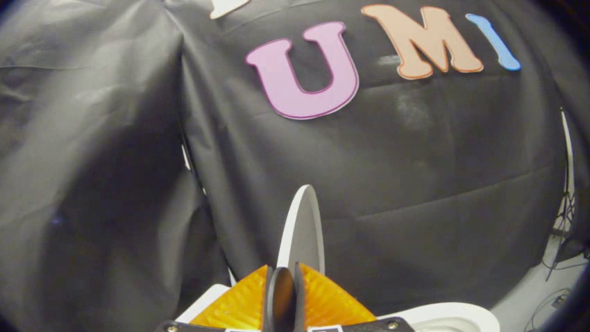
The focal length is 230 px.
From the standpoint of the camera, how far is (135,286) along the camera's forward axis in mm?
324

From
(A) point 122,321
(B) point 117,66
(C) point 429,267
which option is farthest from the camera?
(C) point 429,267

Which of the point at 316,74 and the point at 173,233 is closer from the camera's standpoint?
the point at 173,233

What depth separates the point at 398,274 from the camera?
2.023 ft

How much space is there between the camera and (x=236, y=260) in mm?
627

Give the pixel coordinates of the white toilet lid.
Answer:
[302, 228]

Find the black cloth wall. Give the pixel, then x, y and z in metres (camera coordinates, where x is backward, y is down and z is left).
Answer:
(424, 186), at (-0.591, 0.062, -0.381)

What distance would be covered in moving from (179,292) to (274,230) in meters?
0.37

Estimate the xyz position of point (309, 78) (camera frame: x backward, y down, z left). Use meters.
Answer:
(-0.651, -0.307, -0.046)

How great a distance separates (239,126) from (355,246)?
1.888ft

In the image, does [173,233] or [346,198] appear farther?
[346,198]

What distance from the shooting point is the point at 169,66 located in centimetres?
57.6

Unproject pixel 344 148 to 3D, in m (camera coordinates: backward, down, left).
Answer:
(-0.649, -0.060, -0.144)

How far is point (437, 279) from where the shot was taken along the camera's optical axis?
573 millimetres

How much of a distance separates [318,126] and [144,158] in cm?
48.7

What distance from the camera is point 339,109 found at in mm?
641

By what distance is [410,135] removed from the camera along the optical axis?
1.954 feet

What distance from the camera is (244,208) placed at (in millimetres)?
662

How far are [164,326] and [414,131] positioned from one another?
0.69 metres
